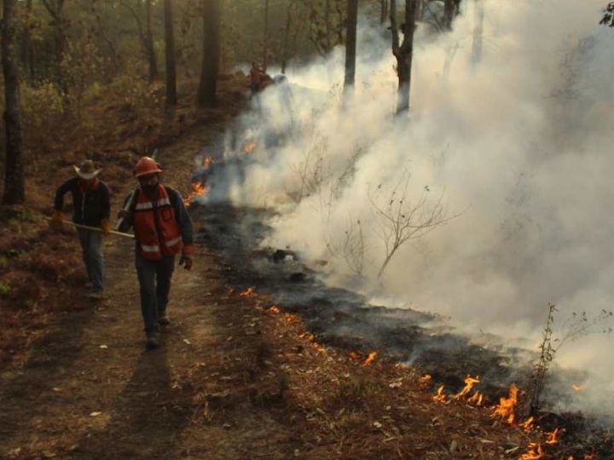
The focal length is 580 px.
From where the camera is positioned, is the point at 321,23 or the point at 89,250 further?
the point at 321,23

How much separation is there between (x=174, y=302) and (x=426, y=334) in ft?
11.0

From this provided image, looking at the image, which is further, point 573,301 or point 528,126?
point 528,126

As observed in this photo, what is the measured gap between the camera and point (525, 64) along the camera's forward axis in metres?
17.4

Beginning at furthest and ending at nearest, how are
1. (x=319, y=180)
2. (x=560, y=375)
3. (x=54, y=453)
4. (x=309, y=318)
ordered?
(x=319, y=180), (x=309, y=318), (x=560, y=375), (x=54, y=453)

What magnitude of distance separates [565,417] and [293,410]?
2.08 m

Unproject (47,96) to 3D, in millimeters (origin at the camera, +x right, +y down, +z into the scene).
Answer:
(-8023, -4122, 17831)

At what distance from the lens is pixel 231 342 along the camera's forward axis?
6.19 m

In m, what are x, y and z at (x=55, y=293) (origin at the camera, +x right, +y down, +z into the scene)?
(-3.30, 0.83, 7.57)

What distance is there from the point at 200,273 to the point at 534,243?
18.5ft

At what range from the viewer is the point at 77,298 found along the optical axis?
7552 mm

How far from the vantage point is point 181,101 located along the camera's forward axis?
71.9 ft

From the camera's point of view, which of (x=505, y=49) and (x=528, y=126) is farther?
(x=505, y=49)

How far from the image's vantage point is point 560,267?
9734 mm

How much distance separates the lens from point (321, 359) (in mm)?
5696

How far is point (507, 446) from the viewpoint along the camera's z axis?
416cm

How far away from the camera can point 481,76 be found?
17408 mm

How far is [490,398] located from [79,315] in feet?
15.9

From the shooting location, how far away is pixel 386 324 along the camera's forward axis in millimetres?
6558

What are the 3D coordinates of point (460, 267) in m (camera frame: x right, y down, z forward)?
(2.47, 0.60, 9.42)

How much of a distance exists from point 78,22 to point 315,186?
25314mm

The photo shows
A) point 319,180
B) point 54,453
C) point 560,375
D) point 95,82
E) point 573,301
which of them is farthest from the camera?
point 95,82

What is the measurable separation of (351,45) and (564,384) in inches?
598
